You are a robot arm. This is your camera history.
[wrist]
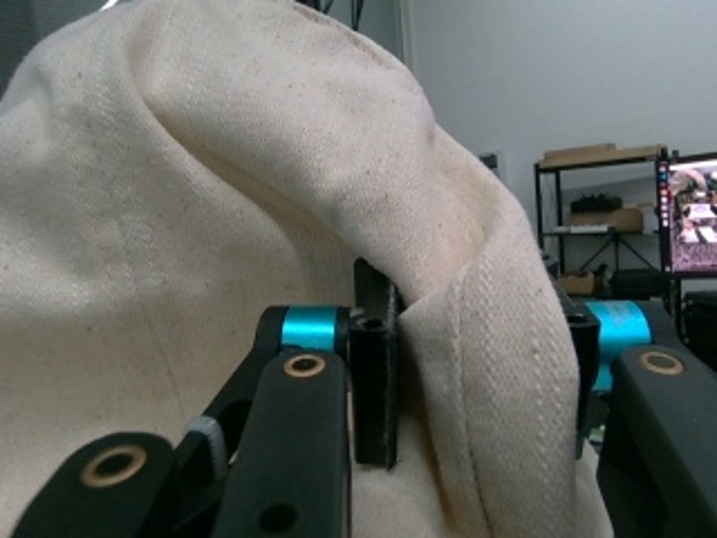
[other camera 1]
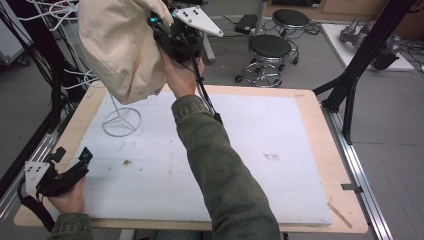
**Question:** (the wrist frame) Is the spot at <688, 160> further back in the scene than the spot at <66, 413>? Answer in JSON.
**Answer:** {"answer": true}

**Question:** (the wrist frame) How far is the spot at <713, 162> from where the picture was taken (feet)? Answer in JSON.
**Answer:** {"answer_ft": 4.3}

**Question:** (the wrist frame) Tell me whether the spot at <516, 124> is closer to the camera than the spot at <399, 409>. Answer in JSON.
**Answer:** {"answer": false}

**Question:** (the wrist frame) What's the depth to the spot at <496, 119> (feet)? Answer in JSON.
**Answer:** {"answer_ft": 10.9}

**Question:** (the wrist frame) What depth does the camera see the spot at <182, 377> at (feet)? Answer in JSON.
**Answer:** {"answer_ft": 0.5}

